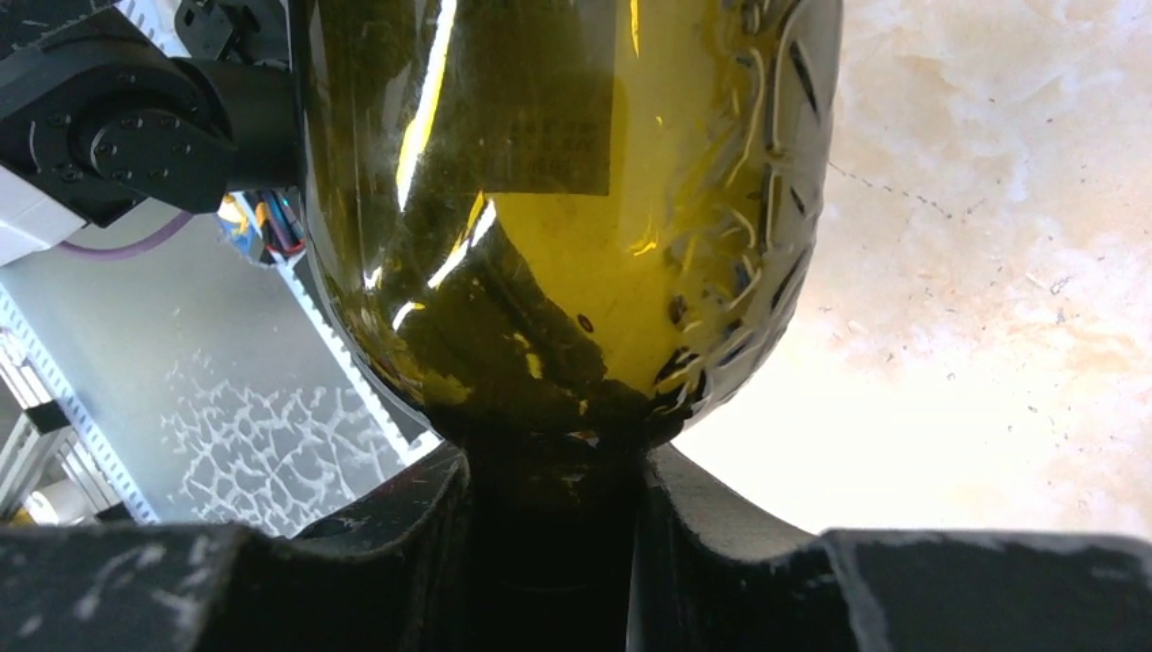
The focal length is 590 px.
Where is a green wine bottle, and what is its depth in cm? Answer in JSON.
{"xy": [569, 146], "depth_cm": 7.3}
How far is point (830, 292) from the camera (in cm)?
23.7
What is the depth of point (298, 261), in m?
0.366
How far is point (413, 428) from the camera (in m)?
0.362
